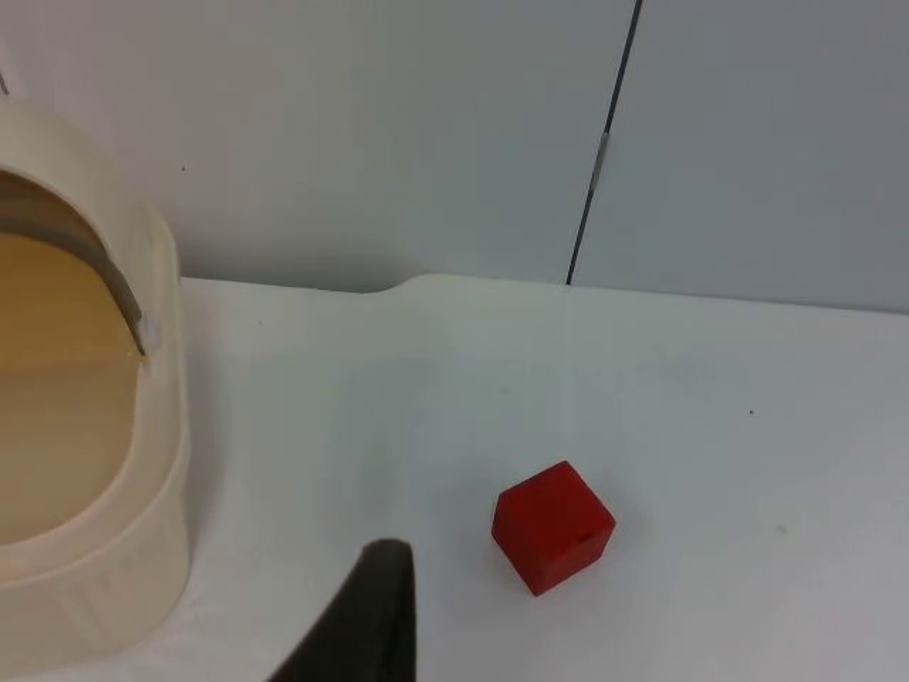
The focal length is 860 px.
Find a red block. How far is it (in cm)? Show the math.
Location: (554, 527)
Edge pixels: (506, 555), (596, 495)
Size in pixels = √((596 − 506)² + (555 − 495)²) = 108 px
Physical size ≈ 6.8 cm
Distance = focal length × physical size ÷ size in pixels = 860 × 6.8 ÷ 108 = 54.1 cm
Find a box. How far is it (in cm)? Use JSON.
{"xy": [85, 471], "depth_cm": 55.2}
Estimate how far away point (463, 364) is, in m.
0.644
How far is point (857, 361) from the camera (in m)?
0.673
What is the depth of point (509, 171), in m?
0.615
